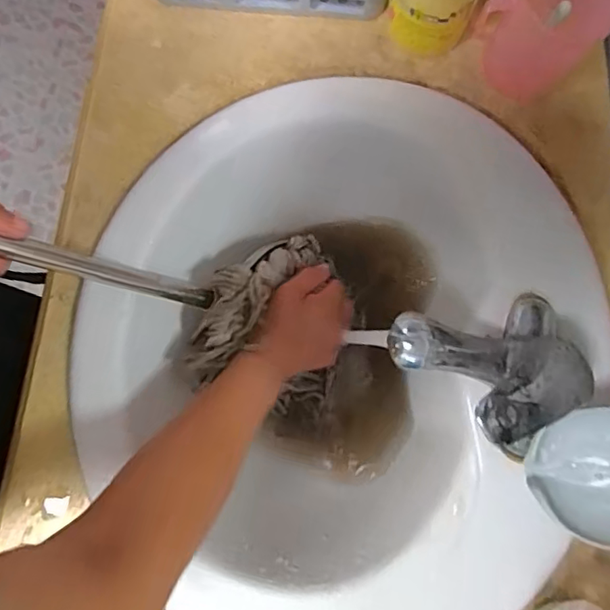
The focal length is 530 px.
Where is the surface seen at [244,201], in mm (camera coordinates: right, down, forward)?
(-67, -117, 569)

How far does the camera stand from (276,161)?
53.9cm

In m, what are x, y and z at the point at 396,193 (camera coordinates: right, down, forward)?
(0.095, -0.120, 0.537)

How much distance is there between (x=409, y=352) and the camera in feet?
1.383

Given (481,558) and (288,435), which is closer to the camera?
(481,558)

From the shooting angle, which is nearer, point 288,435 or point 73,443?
point 73,443

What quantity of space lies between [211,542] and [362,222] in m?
0.320

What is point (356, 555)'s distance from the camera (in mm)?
468

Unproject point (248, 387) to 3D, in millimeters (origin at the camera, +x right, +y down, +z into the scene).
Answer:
(-46, 61, 447)

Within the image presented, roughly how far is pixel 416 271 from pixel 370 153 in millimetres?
133

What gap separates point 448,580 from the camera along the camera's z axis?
44.9 cm

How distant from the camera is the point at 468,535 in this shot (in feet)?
1.501

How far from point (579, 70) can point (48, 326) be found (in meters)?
0.528

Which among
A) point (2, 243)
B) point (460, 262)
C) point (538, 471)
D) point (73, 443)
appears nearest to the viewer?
point (2, 243)

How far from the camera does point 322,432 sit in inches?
22.16

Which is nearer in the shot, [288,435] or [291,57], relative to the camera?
[291,57]

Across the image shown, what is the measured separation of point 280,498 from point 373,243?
0.258 metres

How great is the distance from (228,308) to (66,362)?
143mm

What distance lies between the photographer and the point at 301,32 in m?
0.503

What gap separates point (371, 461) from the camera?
0.551 m

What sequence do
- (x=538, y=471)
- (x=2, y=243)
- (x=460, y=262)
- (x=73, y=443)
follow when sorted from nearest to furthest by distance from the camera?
(x=2, y=243) → (x=538, y=471) → (x=73, y=443) → (x=460, y=262)

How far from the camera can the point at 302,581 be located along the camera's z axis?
451mm

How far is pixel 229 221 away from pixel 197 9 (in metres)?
0.228
